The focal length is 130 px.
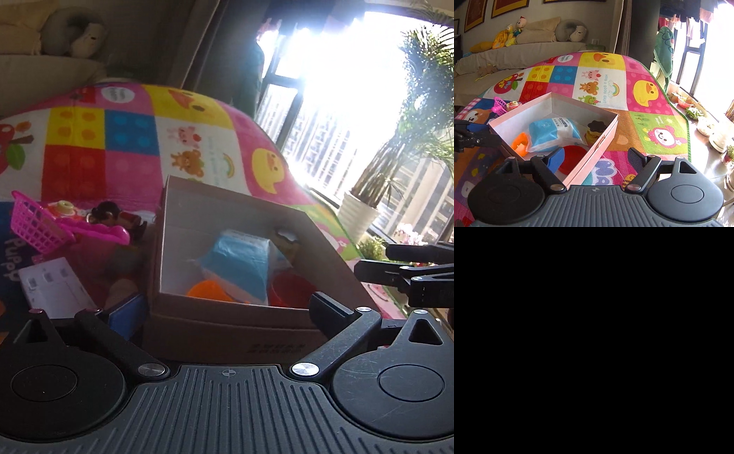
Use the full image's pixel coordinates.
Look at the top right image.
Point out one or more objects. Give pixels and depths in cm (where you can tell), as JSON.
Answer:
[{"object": "play mat", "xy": [646, 108], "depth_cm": 46.6}, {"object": "box", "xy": [608, 134]}, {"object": "red round lid", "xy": [573, 159], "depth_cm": 23.0}]

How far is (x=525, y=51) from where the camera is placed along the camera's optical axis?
1052mm

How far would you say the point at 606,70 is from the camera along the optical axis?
503 millimetres

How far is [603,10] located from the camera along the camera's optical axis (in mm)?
994

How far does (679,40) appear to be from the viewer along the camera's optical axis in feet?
7.21

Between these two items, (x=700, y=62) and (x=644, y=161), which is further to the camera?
(x=700, y=62)

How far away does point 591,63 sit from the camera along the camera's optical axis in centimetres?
51.6

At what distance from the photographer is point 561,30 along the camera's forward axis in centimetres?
102.4

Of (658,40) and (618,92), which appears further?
(658,40)

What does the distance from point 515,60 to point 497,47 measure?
1.520ft

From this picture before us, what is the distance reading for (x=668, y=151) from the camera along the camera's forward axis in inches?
11.80

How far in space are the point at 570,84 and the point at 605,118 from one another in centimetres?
24.6

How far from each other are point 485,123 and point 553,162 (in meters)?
0.35

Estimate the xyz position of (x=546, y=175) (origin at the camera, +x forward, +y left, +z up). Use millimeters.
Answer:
(65, 28, -33)

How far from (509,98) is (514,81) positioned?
82 mm

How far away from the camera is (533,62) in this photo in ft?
3.58

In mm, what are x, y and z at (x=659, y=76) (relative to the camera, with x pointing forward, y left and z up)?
(1327, -741, 475)

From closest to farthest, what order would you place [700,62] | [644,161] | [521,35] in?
1. [644,161]
2. [521,35]
3. [700,62]
